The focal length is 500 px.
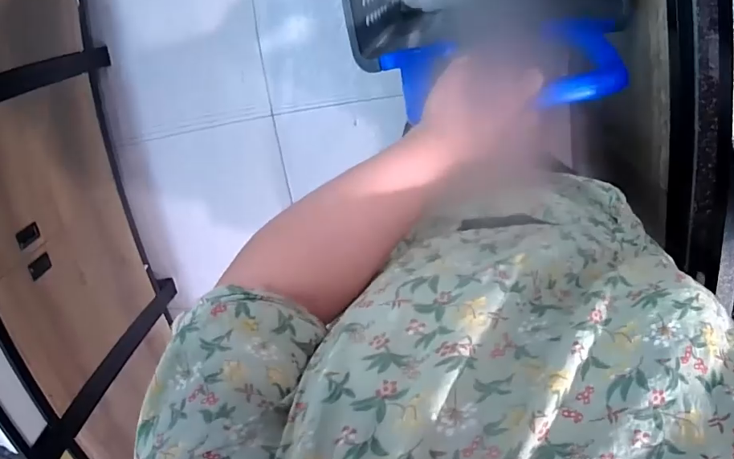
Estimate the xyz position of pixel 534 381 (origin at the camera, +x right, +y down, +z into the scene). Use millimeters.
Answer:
(75, 72, 215)

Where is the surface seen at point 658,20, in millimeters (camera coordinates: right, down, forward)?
(355, -265, 502)

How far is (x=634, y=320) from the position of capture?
0.225m

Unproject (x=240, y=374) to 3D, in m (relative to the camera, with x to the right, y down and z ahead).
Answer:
(-0.069, 0.075, 0.246)

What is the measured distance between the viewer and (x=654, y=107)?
1.867ft

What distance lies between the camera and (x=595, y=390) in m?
0.199

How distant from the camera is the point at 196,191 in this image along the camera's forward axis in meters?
1.547

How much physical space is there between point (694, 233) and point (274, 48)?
46.00 inches

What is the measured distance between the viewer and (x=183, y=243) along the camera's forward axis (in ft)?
5.415

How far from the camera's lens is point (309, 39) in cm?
128.0

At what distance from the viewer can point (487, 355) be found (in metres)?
0.226

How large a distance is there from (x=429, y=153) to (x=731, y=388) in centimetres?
28.7

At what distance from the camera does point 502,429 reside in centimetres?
19.1

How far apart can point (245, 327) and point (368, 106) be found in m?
1.112

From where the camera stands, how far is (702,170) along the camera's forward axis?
1.561 feet
